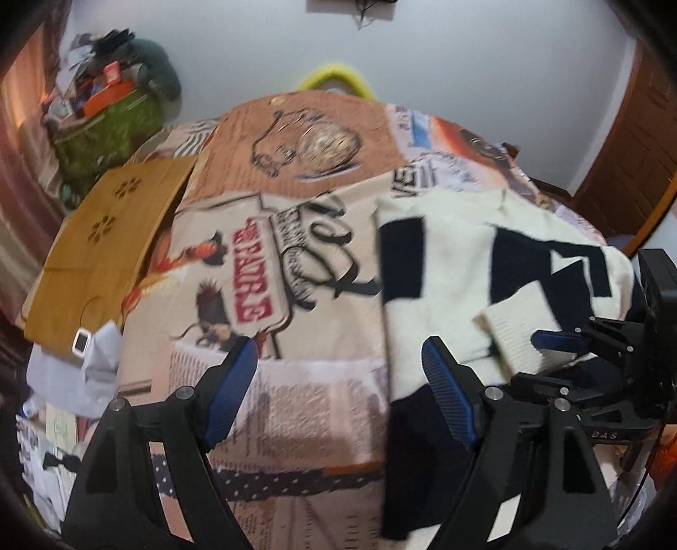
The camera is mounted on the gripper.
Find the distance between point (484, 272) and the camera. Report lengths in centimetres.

25.1 centimetres

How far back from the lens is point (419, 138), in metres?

0.549 metres

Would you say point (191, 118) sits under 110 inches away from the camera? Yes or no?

yes

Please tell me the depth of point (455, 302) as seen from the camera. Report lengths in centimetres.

23.1 centimetres

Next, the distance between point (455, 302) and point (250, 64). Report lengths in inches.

56.1 inches

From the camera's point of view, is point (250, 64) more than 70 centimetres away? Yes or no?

yes

